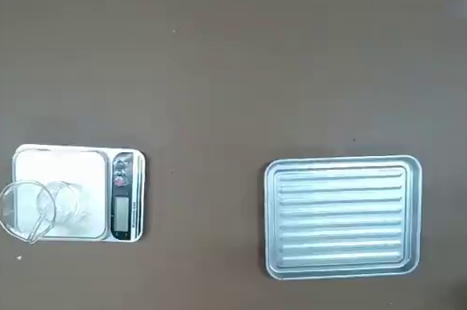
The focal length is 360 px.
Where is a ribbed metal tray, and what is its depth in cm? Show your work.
Position in the image: (344, 216)
Edges: (264, 220), (419, 215)
Apparent size = √((419 - 264)² + (220 - 215)²) = 155 px
Actual size ≈ 25.9 cm
Distance from the camera = focal length × actual size / apparent size = 360 × 25.9 / 155 = 60.2 cm
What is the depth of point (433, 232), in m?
0.60
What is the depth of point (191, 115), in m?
0.58
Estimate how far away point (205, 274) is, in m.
0.60
